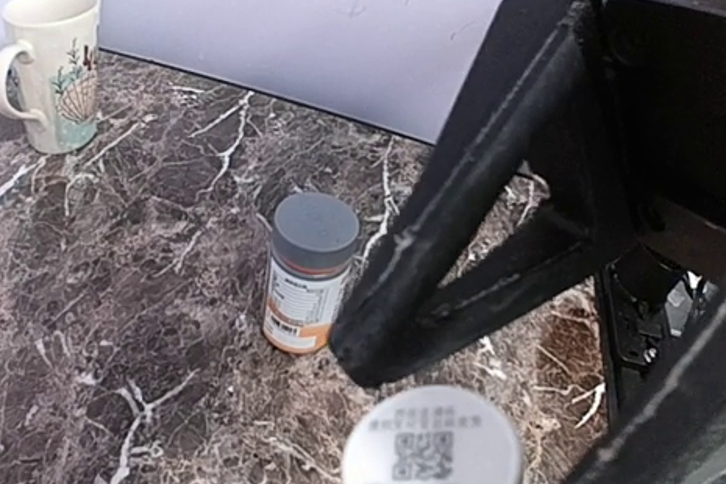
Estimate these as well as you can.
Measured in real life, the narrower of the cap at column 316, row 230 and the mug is the cap.
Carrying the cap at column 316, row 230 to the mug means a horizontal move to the left in the frame.
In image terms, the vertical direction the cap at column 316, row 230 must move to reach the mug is up.
